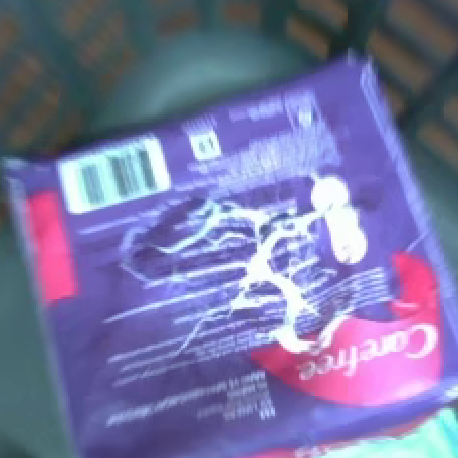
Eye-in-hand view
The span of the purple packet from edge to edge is 12.9 cm.
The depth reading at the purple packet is 21.1 cm.
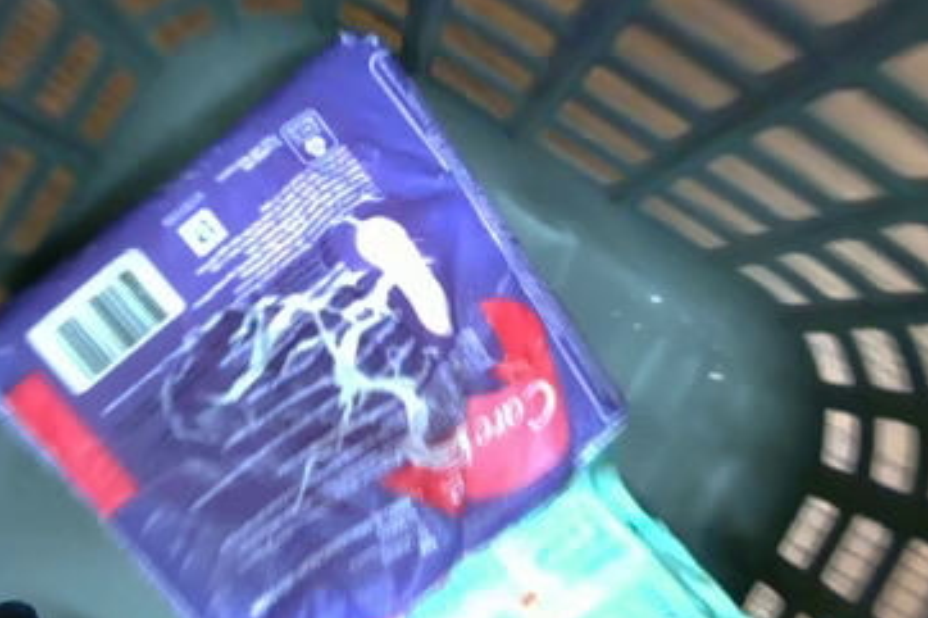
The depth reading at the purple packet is 19.4 cm.
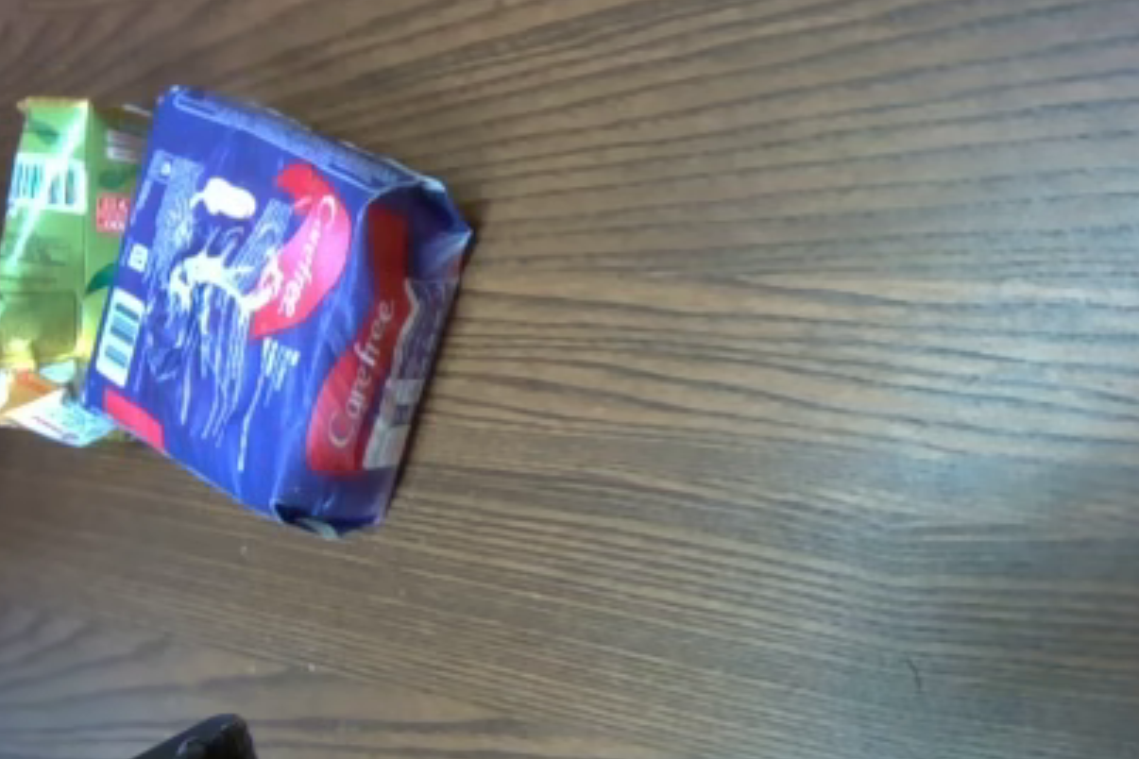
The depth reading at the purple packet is 30.0 cm.
